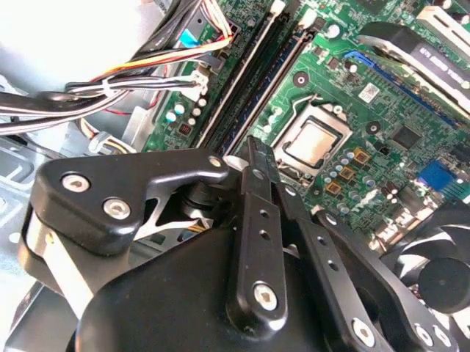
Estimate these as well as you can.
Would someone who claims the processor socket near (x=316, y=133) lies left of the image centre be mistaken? yes
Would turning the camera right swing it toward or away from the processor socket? toward
